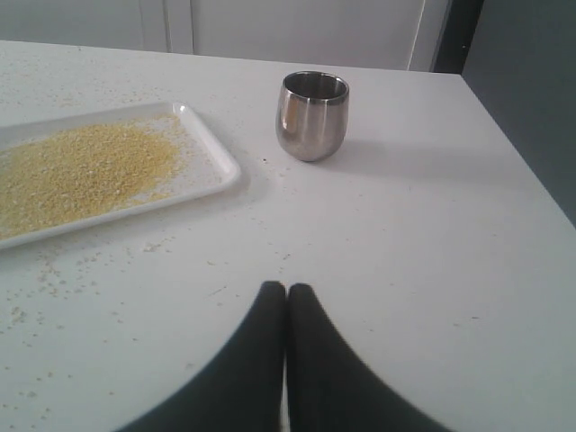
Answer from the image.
Q1. What's the z-distance of the surface at (490,306) from the camera, in inches? Just the number.
A1. 12.8

Q2. Find the distance between the surface at (391,266) and the camera. Report lengths in inches. Just the number.
A2. 13.9

Q3. Give me the range from the camera to the tray at (211,149). Report lengths in inches. Just the number.
A3. 18.7

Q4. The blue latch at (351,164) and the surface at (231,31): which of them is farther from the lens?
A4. Blue latch not found

